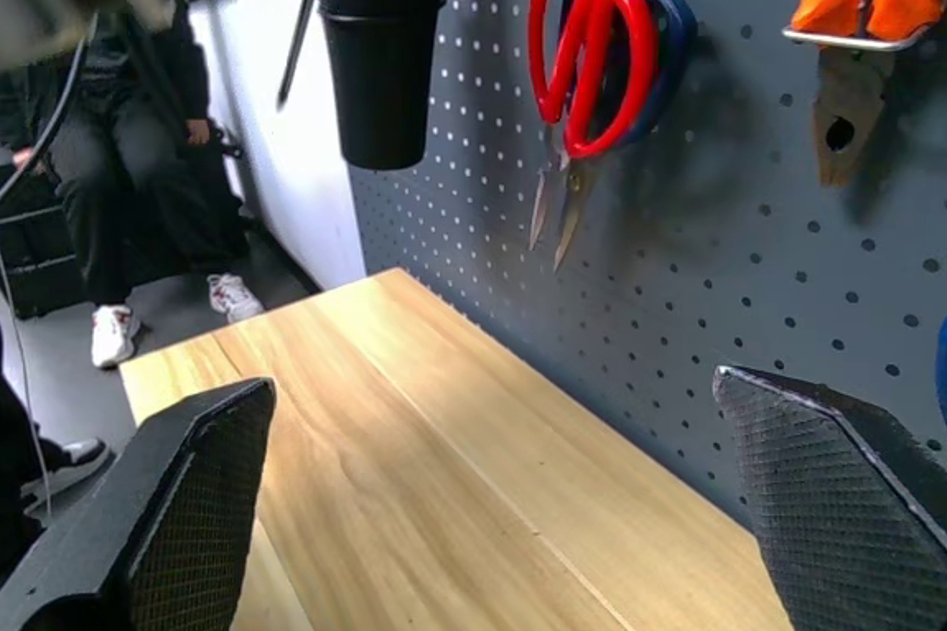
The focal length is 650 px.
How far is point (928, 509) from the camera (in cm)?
6.3
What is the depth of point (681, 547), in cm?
36.5
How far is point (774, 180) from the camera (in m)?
0.292
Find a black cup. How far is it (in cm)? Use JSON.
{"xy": [381, 60], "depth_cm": 40.8}
